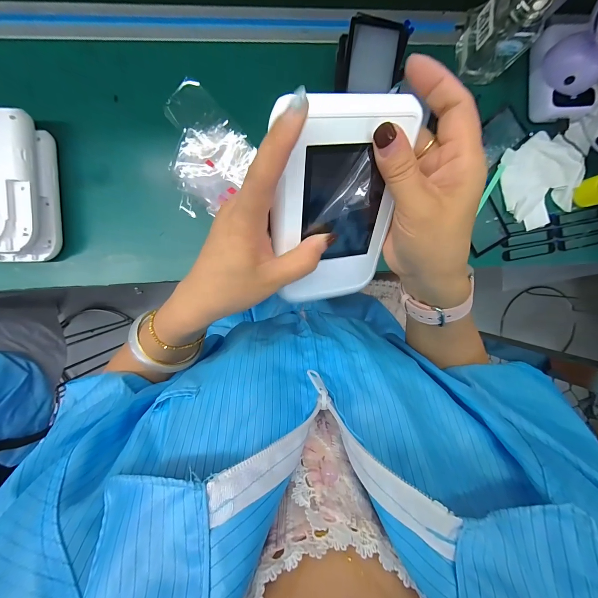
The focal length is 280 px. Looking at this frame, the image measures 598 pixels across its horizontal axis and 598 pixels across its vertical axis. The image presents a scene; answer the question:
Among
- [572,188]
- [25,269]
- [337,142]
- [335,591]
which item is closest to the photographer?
[335,591]

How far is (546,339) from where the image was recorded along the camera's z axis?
4.026 feet

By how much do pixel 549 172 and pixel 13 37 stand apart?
2.266 feet

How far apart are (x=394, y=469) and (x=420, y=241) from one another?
0.141m

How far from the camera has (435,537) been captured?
0.397 ft

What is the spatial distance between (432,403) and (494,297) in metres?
1.208

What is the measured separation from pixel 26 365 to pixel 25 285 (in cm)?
35.0

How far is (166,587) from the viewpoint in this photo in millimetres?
107

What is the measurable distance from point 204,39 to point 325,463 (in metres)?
0.500

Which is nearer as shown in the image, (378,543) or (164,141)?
(378,543)

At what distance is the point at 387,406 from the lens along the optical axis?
19.8 cm

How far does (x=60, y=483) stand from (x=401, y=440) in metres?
0.200

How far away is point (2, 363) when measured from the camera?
54.3 cm

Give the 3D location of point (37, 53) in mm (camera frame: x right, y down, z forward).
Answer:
(-310, -291, 327)

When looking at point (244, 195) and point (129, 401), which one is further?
point (129, 401)

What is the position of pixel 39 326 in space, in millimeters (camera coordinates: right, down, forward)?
(-613, 66, 651)

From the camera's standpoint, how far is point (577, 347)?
1.221 meters

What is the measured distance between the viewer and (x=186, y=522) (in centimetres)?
11.7

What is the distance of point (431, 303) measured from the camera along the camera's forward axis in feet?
0.743

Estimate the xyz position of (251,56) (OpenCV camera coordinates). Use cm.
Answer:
(-6.8, -34.4, 39.2)

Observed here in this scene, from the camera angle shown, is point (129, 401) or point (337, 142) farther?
point (129, 401)

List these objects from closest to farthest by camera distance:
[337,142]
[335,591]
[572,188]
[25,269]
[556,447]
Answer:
[335,591]
[337,142]
[556,447]
[25,269]
[572,188]

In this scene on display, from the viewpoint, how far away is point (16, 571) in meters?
0.123
